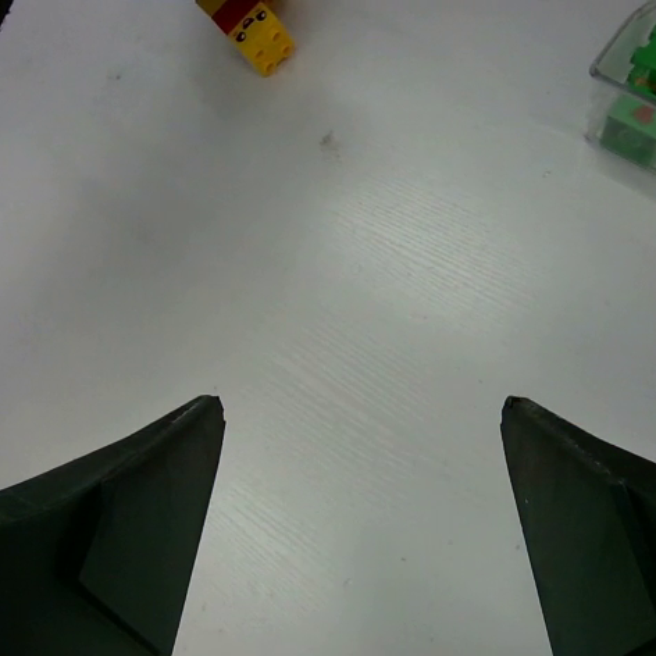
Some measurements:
the small green lego @ <637, 131> forward offset from the gripper tips along the approach axis: 18.3 centimetres
left or right from the jaws to the small green lego @ <637, 131>: Right
